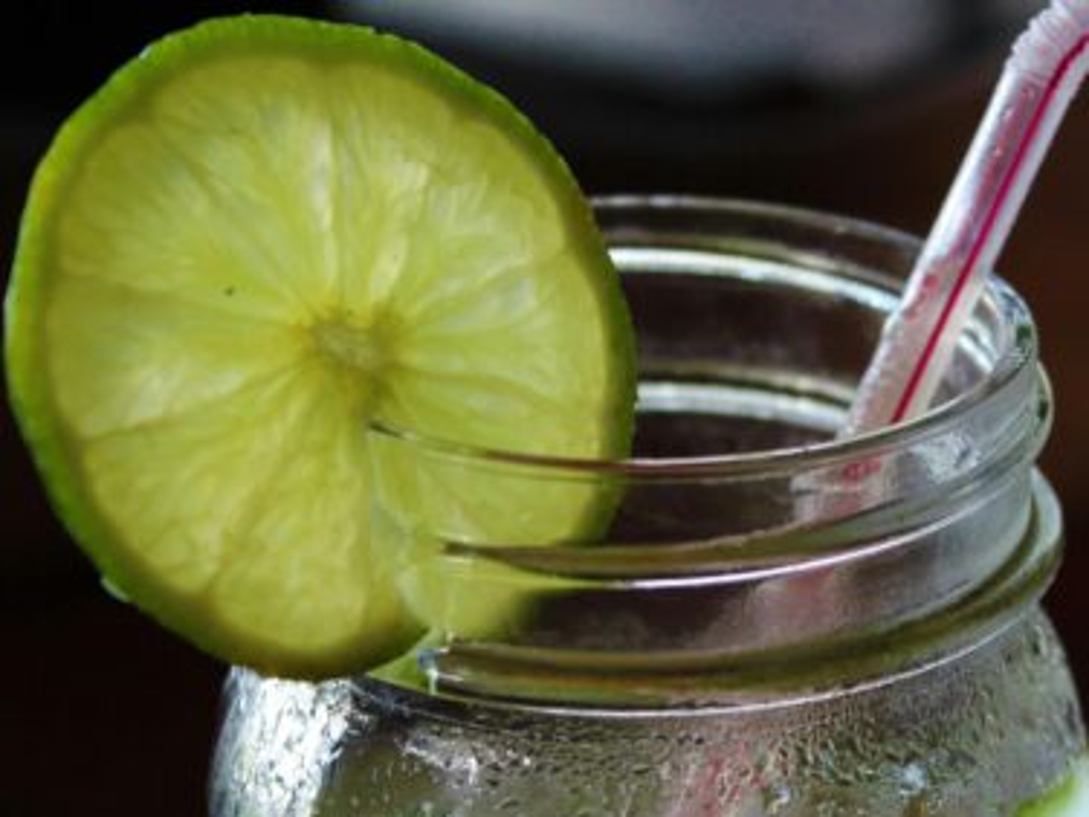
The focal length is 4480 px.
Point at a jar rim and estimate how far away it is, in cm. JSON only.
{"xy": [780, 456], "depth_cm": 44.4}
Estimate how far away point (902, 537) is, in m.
0.458
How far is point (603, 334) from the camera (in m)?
0.482
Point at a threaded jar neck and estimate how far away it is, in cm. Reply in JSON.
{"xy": [737, 485], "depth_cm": 44.8}
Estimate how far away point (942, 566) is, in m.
0.467
